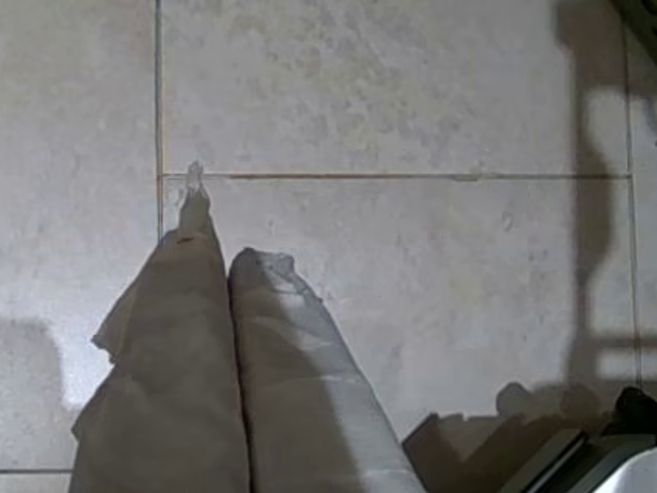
Depth of point (591, 251) from the viewer? No need to be exact. Write numbers in words. Twenty-nine inches.
Looking at this photo, what's the depth of point (592, 320)? No need to be exact. Write numbers in words. Twenty-nine inches.
So how far is point (491, 42) from point (550, 90)? No need to be exact. Write numbers in words. Two inches.
How far away does point (25, 141) sit from the point where this was shot? No need to be exact. Write numbers in words. Twenty-seven inches.
Find the depth of point (550, 90). No need to be exact. Write numbers in words. Thirty inches.
How far is point (244, 93) from where the picture was taken? No need to be exact. Write numbers in words. Twenty-eight inches.
